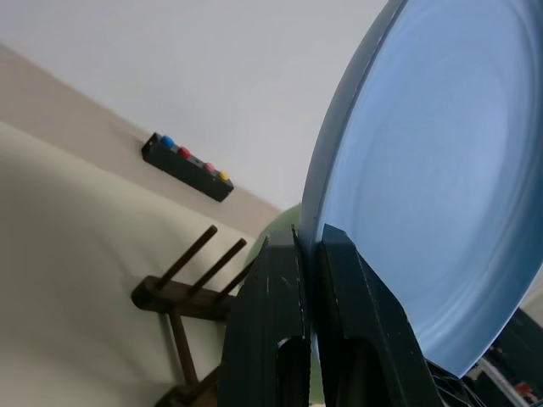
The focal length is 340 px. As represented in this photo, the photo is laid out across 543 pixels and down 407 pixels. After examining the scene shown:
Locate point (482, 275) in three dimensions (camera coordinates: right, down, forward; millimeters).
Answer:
(128, 42, 202)

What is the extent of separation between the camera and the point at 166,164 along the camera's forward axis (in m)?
0.489

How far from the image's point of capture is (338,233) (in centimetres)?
8.6

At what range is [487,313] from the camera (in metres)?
0.200

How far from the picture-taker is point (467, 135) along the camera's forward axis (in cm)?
15.4

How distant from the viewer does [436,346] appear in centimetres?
18.4

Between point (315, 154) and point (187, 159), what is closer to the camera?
point (315, 154)

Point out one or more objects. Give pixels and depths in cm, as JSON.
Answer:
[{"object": "dark wooden rack", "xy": [187, 292], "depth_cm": 29.1}]

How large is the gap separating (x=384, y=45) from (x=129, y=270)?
0.871ft

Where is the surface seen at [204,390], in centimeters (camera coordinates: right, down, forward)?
(-4.4, 12.4, 22.5)

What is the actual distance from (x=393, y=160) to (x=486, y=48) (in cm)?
6.7

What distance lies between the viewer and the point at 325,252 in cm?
7.9

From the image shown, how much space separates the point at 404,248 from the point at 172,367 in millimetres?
187

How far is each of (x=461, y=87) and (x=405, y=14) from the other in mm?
56

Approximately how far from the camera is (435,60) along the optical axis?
0.404 ft

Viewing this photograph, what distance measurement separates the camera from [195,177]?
519mm

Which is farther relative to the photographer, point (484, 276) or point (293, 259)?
point (484, 276)

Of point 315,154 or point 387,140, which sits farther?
point 387,140
